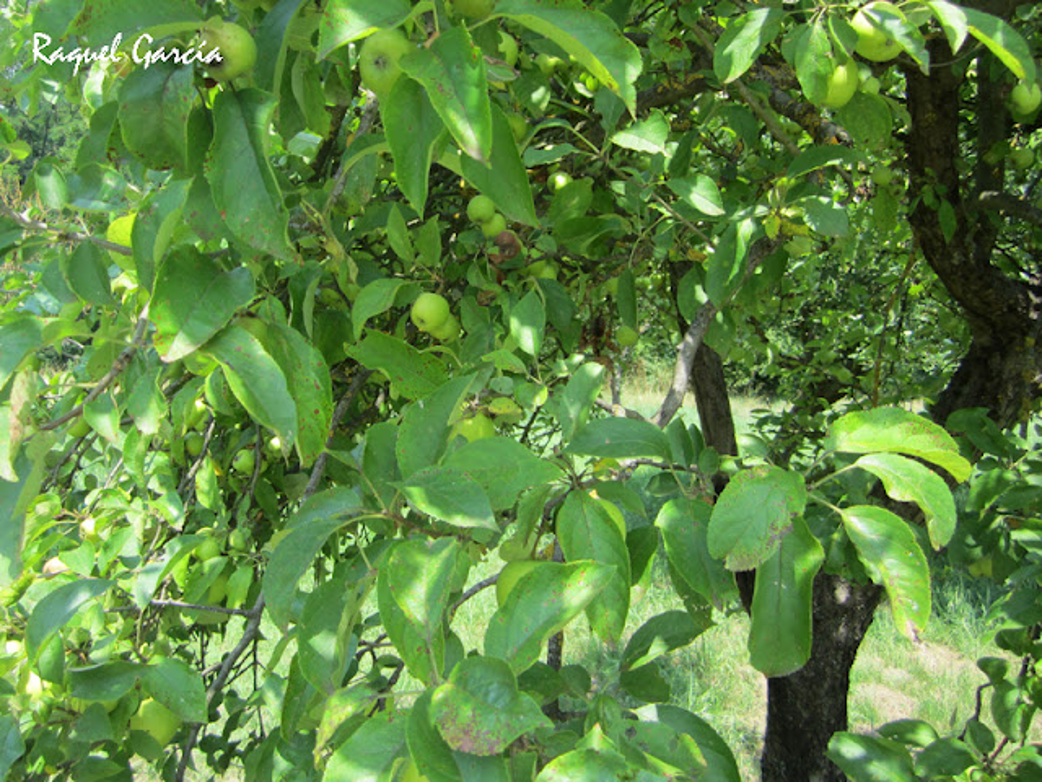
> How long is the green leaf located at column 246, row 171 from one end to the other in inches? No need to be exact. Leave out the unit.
3
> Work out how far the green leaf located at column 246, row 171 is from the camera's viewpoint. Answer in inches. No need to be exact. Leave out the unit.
20
